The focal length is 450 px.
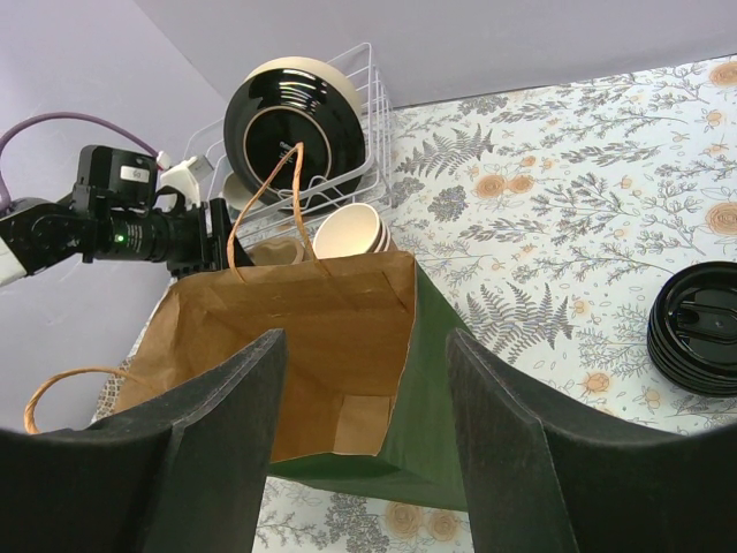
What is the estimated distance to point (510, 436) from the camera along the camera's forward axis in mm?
82

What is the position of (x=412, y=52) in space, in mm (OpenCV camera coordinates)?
(69, -361, 709)

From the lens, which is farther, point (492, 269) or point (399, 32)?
point (399, 32)

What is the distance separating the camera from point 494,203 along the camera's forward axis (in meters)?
0.585

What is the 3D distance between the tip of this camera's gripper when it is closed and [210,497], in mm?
76

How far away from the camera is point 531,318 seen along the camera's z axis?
48.4 centimetres

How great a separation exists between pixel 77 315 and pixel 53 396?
0.469ft

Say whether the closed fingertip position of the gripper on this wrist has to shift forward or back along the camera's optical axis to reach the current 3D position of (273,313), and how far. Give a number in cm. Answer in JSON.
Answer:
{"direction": "forward", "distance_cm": 20.6}

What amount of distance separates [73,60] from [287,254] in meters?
0.529

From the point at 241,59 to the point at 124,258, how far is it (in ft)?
1.801

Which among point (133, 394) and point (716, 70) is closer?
point (133, 394)

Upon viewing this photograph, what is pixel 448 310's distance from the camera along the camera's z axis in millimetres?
265

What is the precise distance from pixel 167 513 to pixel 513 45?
0.719 m

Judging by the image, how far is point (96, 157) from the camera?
0.456 metres

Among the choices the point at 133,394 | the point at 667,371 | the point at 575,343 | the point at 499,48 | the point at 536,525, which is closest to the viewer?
the point at 536,525

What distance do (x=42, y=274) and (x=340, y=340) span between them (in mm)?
636

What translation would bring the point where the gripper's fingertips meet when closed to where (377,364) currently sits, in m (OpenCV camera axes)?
(0.009, 0.056, 0.260)

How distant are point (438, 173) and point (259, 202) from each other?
1.007 ft

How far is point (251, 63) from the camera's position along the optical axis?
0.869 meters

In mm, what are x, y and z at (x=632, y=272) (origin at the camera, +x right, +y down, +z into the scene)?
(268, -9, 455)

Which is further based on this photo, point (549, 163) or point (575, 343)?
point (549, 163)

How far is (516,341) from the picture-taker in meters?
0.480

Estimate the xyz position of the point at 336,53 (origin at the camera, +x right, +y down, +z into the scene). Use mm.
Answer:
(-55, -390, 769)

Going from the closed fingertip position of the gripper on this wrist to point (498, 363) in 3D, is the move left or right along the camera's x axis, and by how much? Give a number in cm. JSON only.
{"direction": "right", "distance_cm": 3.3}

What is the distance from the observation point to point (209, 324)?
0.378m

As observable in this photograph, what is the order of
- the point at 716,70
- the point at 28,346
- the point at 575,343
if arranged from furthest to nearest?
1. the point at 28,346
2. the point at 716,70
3. the point at 575,343

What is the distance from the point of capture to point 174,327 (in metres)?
0.351
